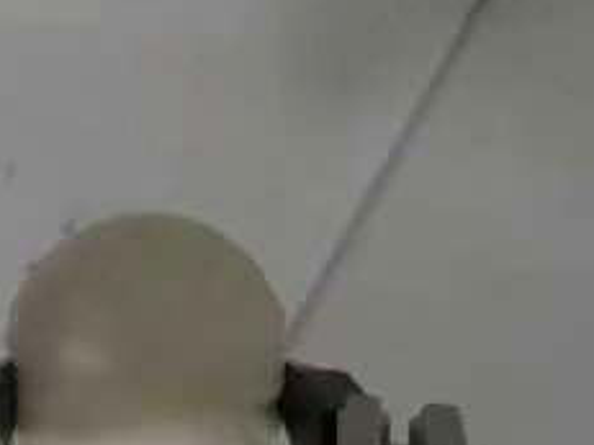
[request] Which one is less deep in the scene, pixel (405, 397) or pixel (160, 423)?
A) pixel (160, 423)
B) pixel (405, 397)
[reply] A)
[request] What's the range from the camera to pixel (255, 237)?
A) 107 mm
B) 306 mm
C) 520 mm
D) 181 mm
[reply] C)
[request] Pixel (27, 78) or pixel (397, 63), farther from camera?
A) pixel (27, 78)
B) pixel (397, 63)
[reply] B)
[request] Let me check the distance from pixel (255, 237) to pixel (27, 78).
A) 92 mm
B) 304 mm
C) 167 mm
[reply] C)
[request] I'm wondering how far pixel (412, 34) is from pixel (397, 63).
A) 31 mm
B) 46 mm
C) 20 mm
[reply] C)
